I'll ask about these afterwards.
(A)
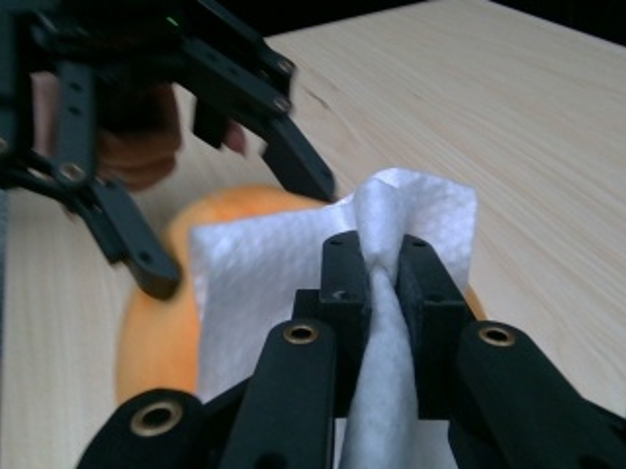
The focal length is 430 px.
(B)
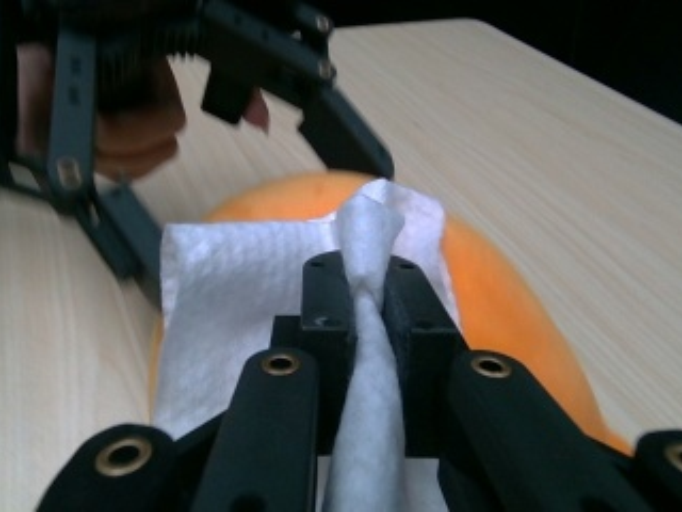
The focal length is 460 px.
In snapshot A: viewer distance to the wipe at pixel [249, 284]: 100 millimeters.
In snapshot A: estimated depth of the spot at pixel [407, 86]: 410 millimeters.
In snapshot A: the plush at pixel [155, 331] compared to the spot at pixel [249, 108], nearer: The plush at pixel [155, 331].
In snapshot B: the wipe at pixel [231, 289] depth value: 100 millimeters.
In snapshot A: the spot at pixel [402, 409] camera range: 64 millimeters.
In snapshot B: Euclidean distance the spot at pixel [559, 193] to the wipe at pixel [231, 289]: 318 millimeters.
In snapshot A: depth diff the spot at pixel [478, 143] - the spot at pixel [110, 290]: 82 millimeters.
